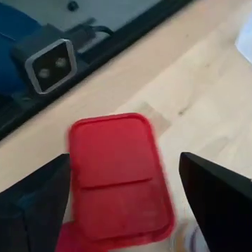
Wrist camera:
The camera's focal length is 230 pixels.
Operator: In this image, how far are the gripper's fingertips from the red lid seen at (117,175)?
Robot: 0.2 in
